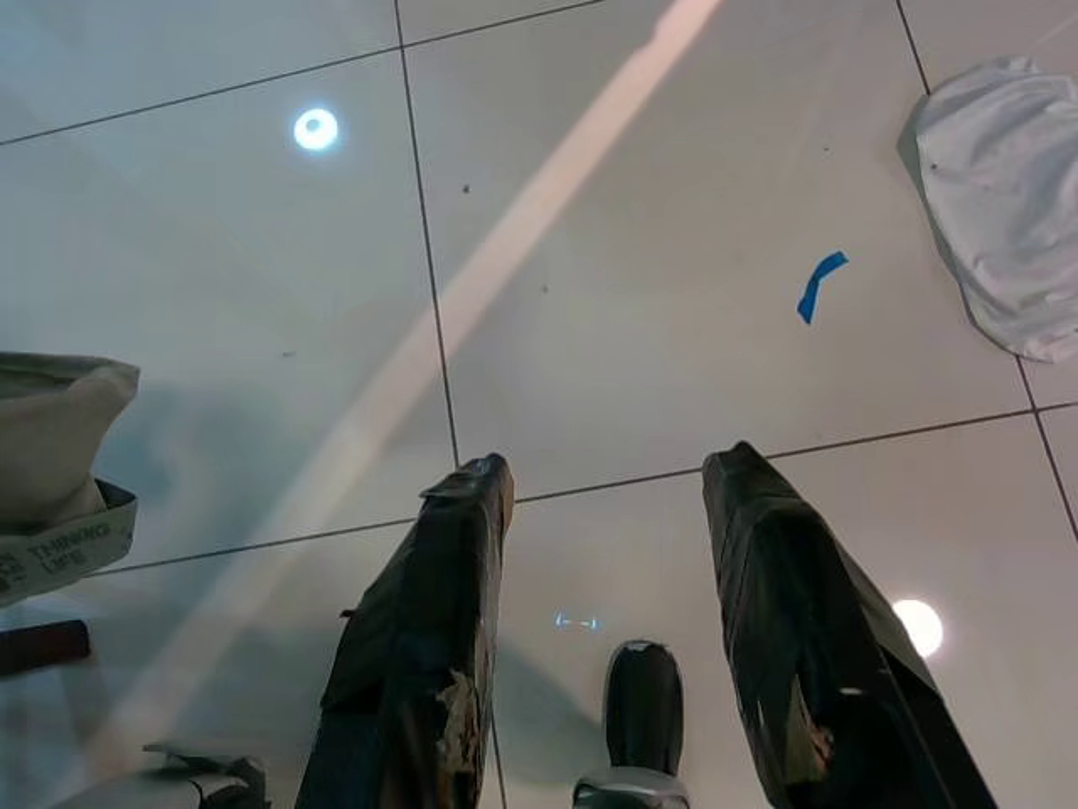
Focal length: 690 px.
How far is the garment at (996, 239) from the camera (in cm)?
71.7
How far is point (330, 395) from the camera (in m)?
0.761
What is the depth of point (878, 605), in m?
0.074
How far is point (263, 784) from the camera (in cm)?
42.9
